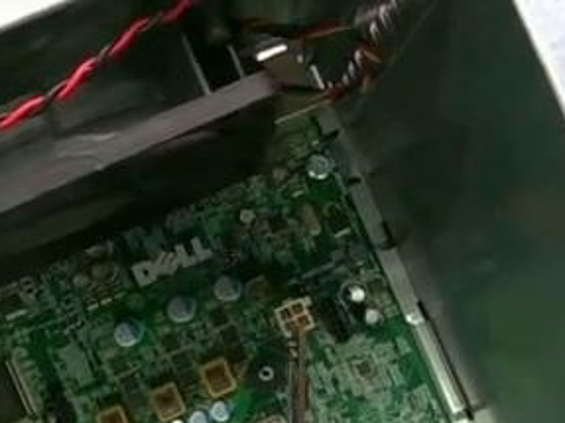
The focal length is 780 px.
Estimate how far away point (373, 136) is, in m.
0.23
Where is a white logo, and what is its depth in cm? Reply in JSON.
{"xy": [184, 256], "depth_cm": 25.7}
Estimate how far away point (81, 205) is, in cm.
15.1
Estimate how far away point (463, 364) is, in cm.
25.6
